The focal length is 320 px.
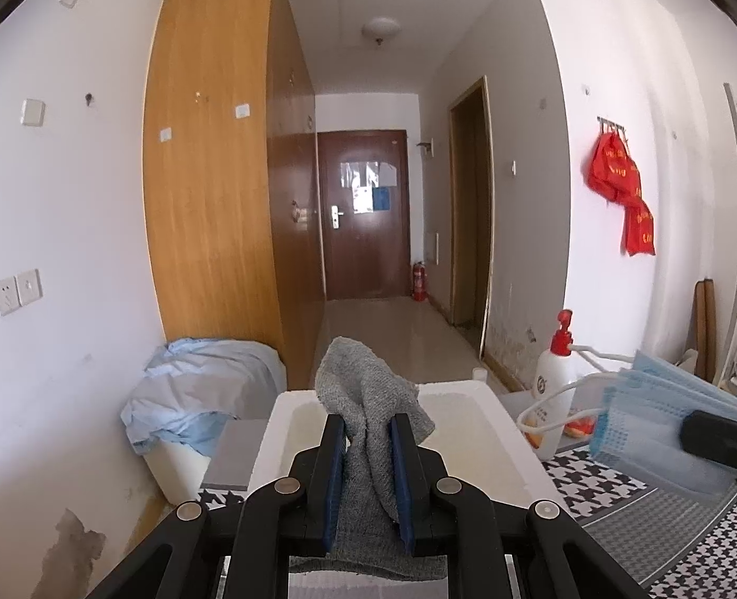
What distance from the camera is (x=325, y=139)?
338.2cm

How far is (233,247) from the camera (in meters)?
1.216

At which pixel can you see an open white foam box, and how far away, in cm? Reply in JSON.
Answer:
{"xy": [501, 426], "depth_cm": 19.8}

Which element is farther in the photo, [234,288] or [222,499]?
[234,288]

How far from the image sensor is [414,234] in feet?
12.285

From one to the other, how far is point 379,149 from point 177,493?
3.642 metres

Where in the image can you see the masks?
(669,426)

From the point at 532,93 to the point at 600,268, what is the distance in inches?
37.00

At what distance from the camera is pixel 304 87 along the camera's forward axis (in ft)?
7.363

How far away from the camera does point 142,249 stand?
3.678 feet

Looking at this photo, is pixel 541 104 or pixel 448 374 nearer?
pixel 541 104

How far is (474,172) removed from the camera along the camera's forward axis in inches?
98.20

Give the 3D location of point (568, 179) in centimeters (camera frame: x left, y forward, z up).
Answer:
(-85.9, 114.6, 55.1)

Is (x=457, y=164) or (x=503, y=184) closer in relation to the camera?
(x=503, y=184)

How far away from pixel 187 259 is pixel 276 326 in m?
0.488

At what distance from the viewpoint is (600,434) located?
0.324 ft

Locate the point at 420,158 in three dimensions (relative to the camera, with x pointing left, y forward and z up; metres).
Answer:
(-0.598, 3.512, 1.661)

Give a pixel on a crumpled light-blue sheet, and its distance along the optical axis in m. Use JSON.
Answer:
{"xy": [196, 389], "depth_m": 0.975}

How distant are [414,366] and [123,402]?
1769 mm

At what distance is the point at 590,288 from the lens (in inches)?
49.71

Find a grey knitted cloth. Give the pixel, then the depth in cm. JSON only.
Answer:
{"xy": [369, 389], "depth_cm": 12.2}
